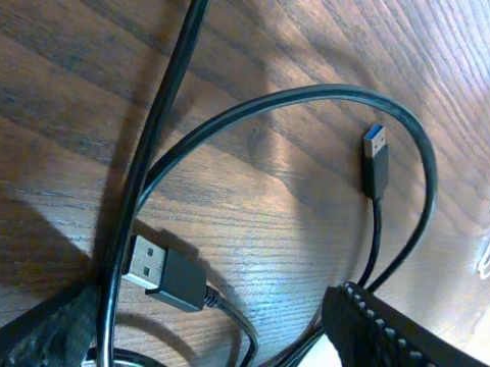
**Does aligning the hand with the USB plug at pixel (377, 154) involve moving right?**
Yes.

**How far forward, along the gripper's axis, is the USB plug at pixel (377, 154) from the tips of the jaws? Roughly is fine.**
The USB plug at pixel (377, 154) is 8 centimeters ahead.

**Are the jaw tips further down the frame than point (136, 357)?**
No.

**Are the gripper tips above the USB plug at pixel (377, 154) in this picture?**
No.

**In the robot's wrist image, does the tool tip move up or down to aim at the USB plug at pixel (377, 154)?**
Up from the camera's view.

